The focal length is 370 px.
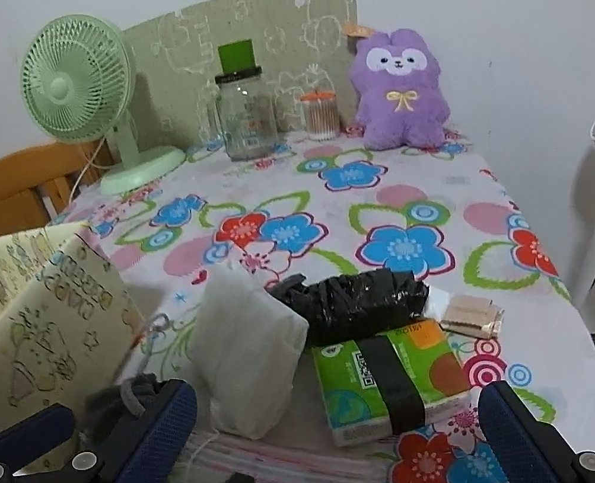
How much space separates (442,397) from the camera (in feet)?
0.511

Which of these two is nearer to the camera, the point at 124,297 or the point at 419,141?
the point at 124,297

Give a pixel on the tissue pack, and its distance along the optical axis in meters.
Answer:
(387, 381), 0.167 meters

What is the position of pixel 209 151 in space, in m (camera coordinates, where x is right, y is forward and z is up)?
(-0.166, 0.660, 0.170)

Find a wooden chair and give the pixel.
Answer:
(13, 197)

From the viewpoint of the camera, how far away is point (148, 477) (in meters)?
0.075

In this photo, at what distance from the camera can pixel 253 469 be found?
0.159 metres

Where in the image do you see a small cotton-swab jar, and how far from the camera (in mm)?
(320, 114), 568 mm

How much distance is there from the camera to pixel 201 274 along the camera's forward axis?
32.0cm

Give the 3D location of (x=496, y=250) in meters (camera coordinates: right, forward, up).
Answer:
(0.167, 0.277, -0.004)

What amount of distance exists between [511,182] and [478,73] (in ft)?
0.779

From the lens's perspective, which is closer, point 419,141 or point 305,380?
point 305,380

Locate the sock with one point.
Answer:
[126,399]

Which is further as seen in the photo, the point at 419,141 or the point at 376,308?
the point at 419,141

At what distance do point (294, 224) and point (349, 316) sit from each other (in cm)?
17.4

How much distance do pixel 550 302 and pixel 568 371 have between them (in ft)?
0.209

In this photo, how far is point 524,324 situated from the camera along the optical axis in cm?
20.6

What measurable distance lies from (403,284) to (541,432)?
14.0cm

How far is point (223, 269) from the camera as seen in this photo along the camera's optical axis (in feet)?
0.700

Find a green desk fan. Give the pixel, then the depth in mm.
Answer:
[85,85], 439 mm

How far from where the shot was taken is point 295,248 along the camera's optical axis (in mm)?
328

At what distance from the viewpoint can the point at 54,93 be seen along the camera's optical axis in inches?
17.05

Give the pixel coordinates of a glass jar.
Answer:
[245, 120]
